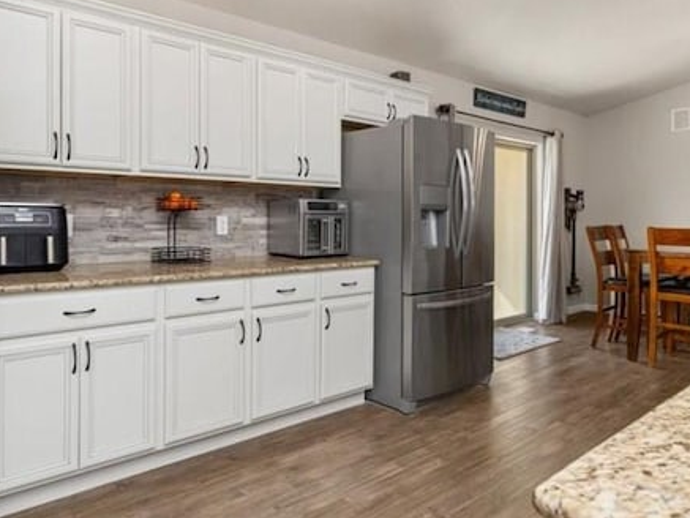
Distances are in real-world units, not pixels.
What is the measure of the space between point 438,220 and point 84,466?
2.36 metres

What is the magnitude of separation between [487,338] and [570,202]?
3.56 meters

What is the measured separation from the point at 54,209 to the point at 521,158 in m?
5.31

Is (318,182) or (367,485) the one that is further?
(318,182)

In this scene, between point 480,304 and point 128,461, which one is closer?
point 128,461

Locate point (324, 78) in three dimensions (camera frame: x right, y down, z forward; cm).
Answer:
(-14, -119, 336)

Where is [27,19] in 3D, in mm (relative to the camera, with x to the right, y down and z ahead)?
(-1409, -1061, 2195)

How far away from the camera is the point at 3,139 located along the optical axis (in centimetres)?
219

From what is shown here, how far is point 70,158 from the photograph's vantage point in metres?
2.37

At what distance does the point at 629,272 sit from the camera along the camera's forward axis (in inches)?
185

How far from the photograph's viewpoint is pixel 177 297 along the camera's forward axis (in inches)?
98.0

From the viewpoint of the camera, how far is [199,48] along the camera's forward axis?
2.76 meters

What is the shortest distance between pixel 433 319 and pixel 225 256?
139cm

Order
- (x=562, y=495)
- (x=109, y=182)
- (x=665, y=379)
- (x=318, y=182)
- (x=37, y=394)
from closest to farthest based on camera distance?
(x=562, y=495) < (x=37, y=394) < (x=109, y=182) < (x=318, y=182) < (x=665, y=379)

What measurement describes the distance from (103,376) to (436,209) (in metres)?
2.13

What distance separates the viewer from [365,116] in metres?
3.63

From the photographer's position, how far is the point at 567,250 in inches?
268

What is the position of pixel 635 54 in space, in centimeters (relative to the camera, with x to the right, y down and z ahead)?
(271, -191, 487)

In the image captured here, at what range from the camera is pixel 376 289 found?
347cm

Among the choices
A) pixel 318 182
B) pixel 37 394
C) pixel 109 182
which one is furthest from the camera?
pixel 318 182

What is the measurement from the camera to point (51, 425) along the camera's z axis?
2154 mm

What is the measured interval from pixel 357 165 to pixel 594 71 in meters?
3.19
